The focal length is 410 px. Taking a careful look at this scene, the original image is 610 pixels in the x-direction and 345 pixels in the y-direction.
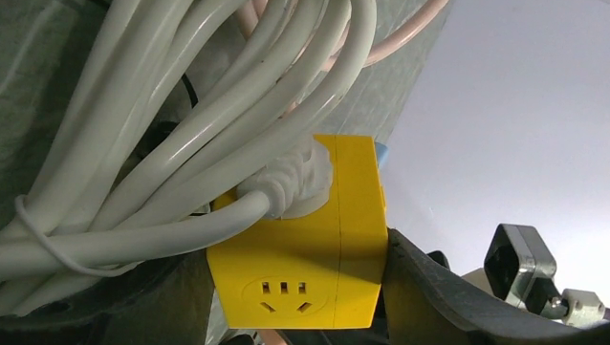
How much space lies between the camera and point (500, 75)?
760mm

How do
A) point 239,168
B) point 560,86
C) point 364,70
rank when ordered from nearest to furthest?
point 239,168 → point 364,70 → point 560,86

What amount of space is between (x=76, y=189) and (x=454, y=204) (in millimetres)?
780

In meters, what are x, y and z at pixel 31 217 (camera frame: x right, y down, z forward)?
(-0.060, 0.010, 0.091)

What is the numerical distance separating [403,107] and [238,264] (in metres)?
0.67

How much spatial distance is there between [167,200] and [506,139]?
77.6 centimetres

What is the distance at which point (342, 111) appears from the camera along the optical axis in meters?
0.37

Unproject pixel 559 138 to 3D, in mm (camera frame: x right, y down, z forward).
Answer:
(464, -63, 732)

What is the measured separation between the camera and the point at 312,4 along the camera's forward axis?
0.12 meters

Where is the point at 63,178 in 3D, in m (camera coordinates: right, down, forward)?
(-0.054, 0.001, 0.094)

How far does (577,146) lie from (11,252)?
84.6cm

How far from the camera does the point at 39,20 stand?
0.305 feet

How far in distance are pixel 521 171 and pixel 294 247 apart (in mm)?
746

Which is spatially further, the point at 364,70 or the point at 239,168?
the point at 364,70

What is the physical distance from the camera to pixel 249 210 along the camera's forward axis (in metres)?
0.11

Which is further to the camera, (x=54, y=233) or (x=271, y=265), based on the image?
(x=271, y=265)

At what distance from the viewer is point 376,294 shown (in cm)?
14.7

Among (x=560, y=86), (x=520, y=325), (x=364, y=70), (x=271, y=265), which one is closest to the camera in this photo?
(x=520, y=325)

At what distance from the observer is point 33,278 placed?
9.7cm

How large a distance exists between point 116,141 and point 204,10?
0.04 m

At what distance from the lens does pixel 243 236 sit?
128 mm

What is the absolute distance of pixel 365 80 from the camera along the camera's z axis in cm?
39.2

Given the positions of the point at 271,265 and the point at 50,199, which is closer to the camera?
the point at 50,199
